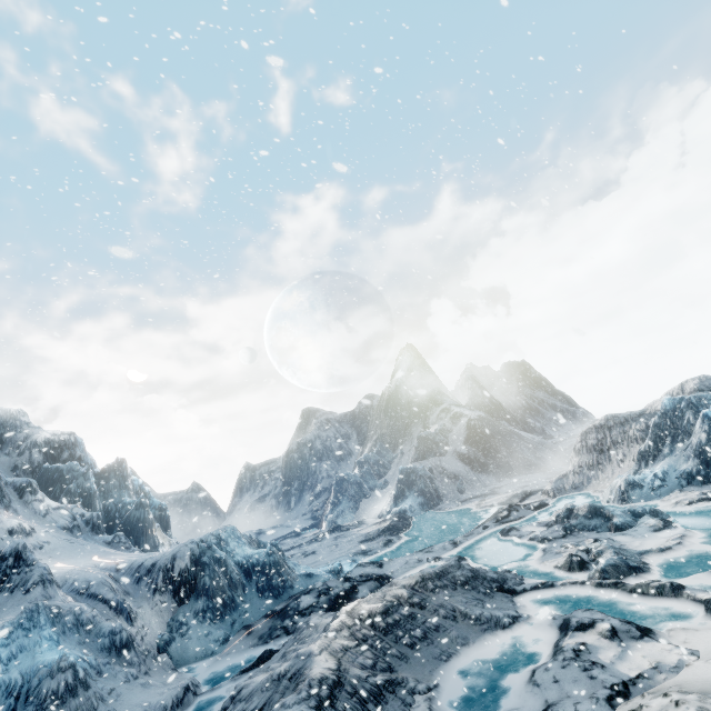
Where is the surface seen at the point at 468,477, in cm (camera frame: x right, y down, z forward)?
(1589, 1714, 5009)

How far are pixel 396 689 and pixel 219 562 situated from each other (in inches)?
628

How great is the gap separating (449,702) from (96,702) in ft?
38.3

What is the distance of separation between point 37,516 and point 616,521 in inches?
1522

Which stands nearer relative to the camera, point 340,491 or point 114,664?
point 114,664

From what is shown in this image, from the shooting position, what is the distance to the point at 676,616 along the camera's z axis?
33.3 ft

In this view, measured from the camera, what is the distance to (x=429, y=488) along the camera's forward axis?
159ft

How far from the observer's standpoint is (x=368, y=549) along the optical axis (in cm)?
3023

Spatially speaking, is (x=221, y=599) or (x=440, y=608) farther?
(x=221, y=599)

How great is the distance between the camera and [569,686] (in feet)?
26.6

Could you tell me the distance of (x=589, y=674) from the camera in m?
8.15

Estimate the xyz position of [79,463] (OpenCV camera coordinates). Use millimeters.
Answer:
(-27180, 10664, 35000)

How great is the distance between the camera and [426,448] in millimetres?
57781

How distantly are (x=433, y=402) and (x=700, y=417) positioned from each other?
49295 millimetres

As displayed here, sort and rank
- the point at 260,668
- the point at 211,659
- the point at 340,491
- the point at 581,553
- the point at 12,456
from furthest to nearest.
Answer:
the point at 340,491
the point at 12,456
the point at 211,659
the point at 581,553
the point at 260,668

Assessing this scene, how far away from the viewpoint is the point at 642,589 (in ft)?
37.1

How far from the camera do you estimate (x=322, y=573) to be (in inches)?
939

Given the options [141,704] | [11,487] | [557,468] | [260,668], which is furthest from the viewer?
[557,468]

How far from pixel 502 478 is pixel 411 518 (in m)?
16.0

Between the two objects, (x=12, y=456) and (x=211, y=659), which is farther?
(x=12, y=456)

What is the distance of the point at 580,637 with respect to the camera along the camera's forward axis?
31.8 ft

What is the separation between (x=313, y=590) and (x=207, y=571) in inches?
262

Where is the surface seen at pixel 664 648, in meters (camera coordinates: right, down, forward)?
(7.32, 6.92, 8.41)
